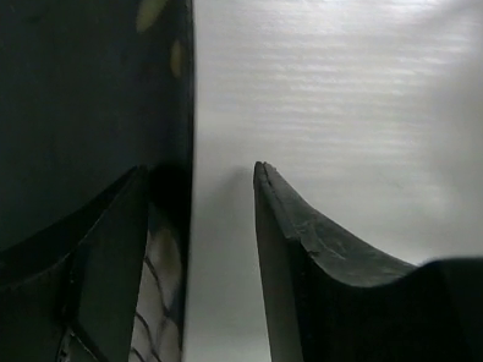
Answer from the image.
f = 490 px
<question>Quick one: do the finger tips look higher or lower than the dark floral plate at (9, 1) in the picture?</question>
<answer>lower</answer>
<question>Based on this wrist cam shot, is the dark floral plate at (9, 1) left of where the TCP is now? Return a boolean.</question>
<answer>true</answer>
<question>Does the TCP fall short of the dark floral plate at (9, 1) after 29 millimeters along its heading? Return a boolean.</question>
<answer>true</answer>
